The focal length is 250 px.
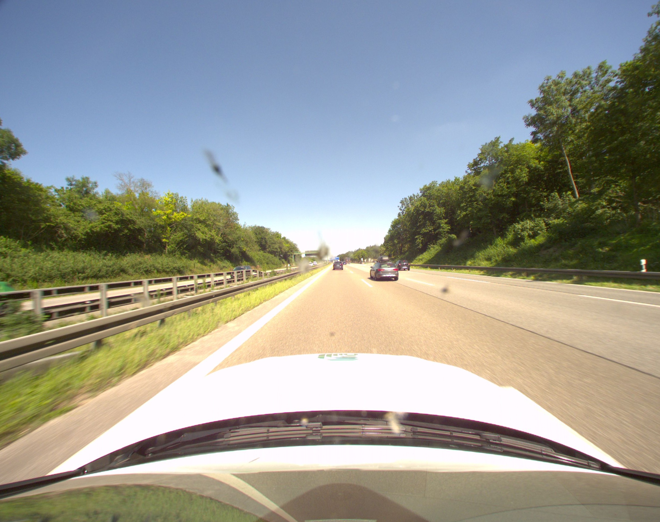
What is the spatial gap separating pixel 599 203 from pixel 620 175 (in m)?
3.97

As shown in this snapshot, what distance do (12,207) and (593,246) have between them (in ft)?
169

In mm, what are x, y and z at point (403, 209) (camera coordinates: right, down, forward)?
(19908, -14387, 71342)

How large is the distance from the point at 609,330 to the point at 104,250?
45.0m

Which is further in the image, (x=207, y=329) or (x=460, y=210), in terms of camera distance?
(x=460, y=210)

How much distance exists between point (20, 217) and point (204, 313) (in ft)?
113

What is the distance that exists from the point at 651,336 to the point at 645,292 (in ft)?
28.0

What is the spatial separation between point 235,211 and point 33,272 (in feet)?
159

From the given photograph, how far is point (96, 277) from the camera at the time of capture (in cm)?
2660

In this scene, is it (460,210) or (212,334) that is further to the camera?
(460,210)

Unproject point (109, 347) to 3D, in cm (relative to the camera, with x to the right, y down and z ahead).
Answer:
(-337, 130, 369)

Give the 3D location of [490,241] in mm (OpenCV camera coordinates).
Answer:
(21165, -2457, 33495)

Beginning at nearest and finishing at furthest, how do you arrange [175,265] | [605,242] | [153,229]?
1. [605,242]
2. [175,265]
3. [153,229]

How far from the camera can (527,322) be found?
18.6ft

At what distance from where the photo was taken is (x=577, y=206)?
81.9 ft

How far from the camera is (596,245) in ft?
59.2

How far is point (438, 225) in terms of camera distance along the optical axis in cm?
5529

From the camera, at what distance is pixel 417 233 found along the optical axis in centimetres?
5706

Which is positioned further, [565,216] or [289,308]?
[565,216]

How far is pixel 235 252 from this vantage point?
67.3 meters

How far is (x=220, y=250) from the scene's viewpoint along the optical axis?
63.3 metres

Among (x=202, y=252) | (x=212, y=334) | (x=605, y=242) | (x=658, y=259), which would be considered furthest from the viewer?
(x=202, y=252)

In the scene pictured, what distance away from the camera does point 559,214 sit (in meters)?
25.7
